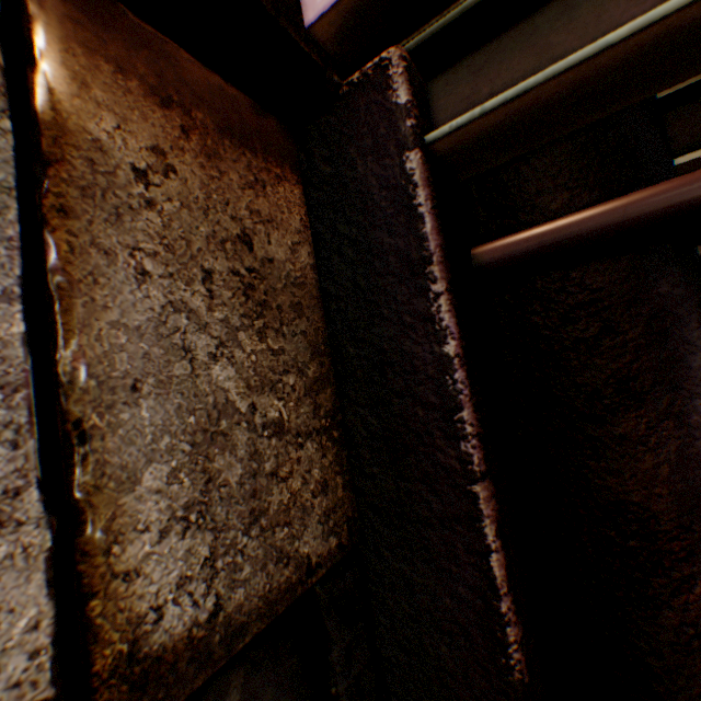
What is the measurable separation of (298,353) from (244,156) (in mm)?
436

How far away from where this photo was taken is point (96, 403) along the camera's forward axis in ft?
1.44

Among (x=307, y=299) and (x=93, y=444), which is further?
(x=307, y=299)

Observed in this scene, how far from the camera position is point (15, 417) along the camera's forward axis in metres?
0.38

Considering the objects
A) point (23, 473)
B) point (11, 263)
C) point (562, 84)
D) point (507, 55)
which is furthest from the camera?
point (507, 55)

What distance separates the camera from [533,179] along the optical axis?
0.90 meters

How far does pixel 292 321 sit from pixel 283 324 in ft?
0.11

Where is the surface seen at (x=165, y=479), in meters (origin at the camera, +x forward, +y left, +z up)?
(0.49, 0.26, -0.18)

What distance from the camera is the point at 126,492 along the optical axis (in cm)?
45

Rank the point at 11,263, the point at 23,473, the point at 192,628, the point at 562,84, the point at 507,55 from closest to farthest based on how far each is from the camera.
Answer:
the point at 23,473, the point at 11,263, the point at 192,628, the point at 562,84, the point at 507,55

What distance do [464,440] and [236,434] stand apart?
434 millimetres

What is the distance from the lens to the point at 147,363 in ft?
1.64

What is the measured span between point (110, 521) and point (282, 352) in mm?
394

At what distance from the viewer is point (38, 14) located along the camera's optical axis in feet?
1.54

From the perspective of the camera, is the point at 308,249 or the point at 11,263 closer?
the point at 11,263

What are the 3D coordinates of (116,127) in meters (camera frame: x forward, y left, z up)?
(0.53, 0.35, 0.34)

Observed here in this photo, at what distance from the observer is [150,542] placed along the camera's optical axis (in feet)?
1.51

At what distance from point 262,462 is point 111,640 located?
0.29 metres

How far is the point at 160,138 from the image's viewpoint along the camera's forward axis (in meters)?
0.59

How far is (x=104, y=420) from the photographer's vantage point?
44cm

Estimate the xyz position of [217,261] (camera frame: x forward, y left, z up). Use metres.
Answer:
(0.64, 0.24, 0.16)

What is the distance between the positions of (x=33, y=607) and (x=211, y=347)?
14.4 inches

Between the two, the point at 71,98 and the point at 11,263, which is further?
the point at 71,98
